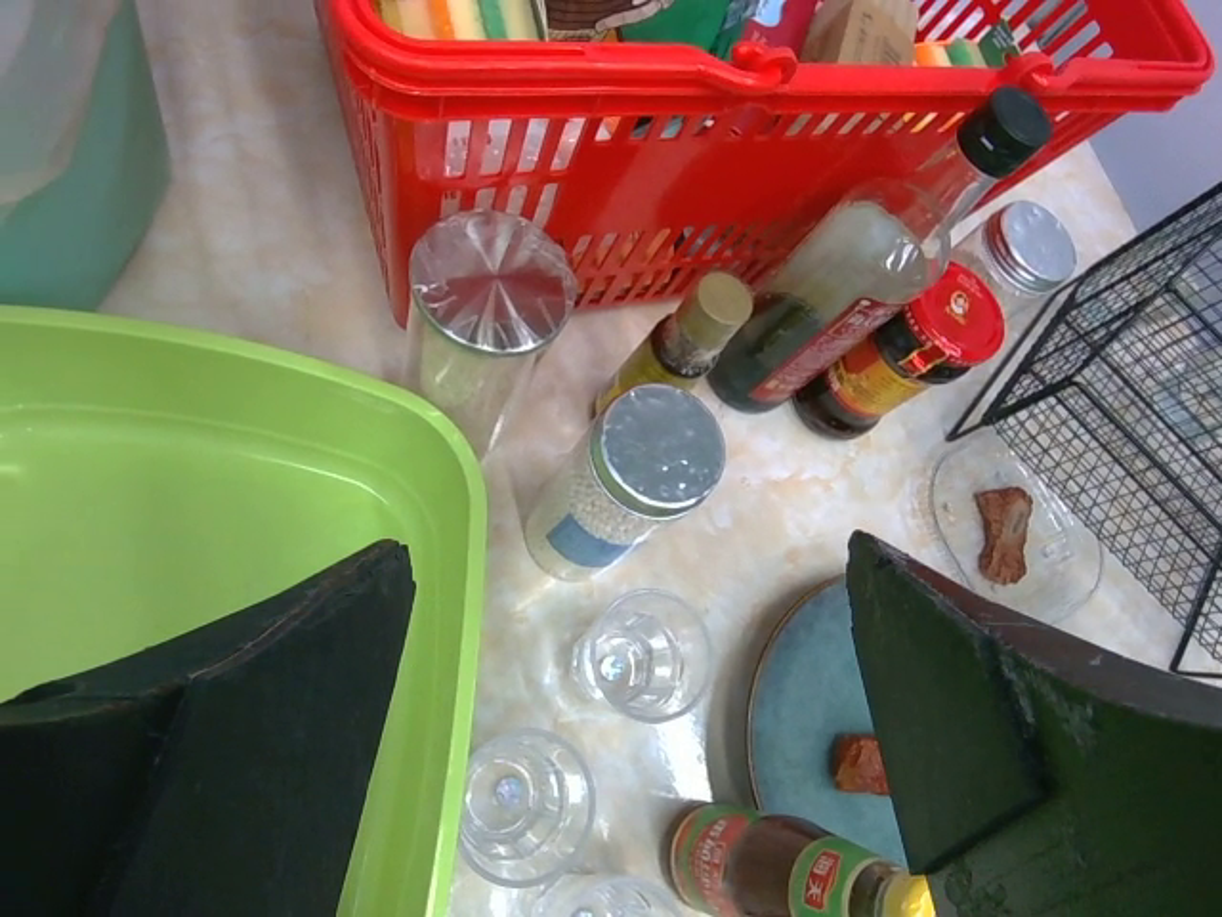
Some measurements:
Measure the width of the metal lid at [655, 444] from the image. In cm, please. approx. 5 cm
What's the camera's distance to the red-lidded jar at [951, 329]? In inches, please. approx. 16 in
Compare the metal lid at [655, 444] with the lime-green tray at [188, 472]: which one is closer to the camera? the metal lid
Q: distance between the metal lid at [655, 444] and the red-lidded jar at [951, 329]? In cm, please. approx. 21 cm
